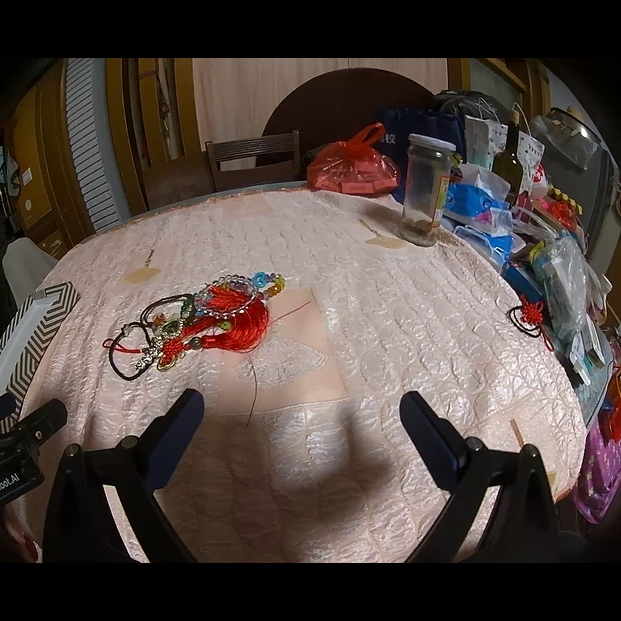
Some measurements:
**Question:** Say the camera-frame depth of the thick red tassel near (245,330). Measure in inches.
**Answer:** ~8.3in.

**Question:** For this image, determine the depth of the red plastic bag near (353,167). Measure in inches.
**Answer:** ~17.6in.

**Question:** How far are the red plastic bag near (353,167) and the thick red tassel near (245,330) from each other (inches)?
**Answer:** ~18.3in.

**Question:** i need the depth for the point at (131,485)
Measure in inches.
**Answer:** ~1.7in.

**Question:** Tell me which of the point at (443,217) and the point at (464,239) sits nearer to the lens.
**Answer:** The point at (464,239).

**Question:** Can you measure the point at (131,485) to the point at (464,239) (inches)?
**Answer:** ~17.4in.

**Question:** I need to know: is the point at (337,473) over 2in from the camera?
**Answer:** Yes.

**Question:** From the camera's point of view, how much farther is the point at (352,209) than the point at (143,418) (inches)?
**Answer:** ~10.4in.

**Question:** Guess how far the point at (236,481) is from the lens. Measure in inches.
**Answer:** ~5.0in.

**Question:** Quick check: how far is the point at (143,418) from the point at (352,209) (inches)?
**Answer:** ~18.4in.

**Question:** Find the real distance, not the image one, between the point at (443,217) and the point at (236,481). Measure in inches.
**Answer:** ~18.9in.

